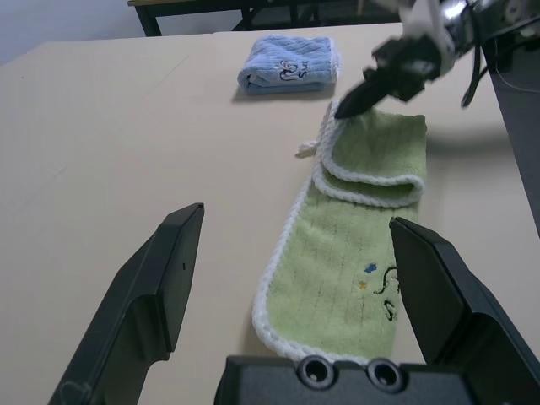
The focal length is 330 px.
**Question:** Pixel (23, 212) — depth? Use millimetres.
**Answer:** 382

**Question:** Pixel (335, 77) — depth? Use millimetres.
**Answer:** 458

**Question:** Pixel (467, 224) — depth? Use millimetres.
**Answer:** 303

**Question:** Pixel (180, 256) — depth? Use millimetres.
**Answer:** 98

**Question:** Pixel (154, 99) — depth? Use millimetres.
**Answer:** 521

